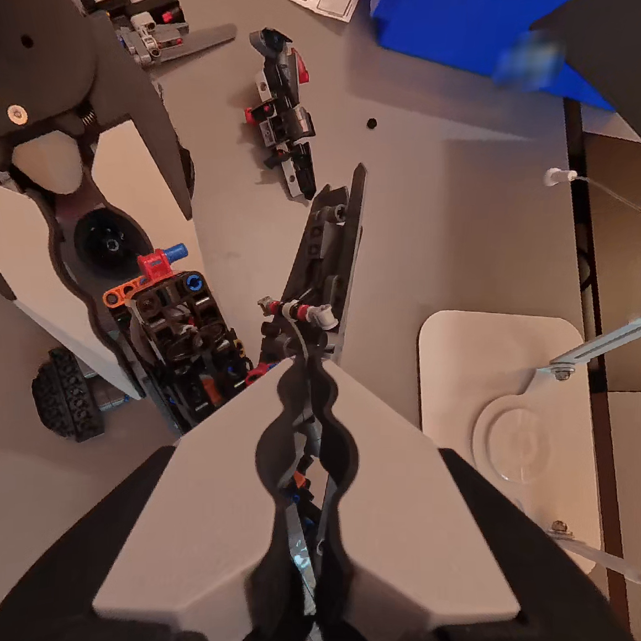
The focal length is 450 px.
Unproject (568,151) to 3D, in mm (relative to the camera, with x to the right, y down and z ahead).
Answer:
(236, -150, 477)

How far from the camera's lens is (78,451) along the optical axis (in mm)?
272

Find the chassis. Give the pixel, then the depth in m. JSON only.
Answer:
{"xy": [202, 350], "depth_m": 0.166}

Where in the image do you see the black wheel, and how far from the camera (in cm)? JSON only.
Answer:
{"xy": [67, 402], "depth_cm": 26.5}

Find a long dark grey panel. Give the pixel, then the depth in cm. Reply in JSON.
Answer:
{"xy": [331, 247], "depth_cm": 20.0}

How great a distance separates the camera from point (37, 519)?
0.830 ft

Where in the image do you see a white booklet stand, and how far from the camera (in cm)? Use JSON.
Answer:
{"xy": [506, 390], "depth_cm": 37.9}

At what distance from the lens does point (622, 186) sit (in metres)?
0.486

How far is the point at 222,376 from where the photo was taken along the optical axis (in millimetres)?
166

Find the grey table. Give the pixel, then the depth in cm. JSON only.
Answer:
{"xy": [437, 218], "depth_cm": 40.8}

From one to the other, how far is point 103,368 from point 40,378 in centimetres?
10.9

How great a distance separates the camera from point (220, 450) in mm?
89

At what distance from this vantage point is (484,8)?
39.5 centimetres

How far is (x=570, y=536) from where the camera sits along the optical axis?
32.6 cm

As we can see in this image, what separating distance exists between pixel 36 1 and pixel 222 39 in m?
0.238

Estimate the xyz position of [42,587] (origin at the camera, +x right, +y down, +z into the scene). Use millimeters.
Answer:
(-42, 40, 58)

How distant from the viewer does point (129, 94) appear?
186mm

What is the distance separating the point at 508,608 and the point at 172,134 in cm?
19.6
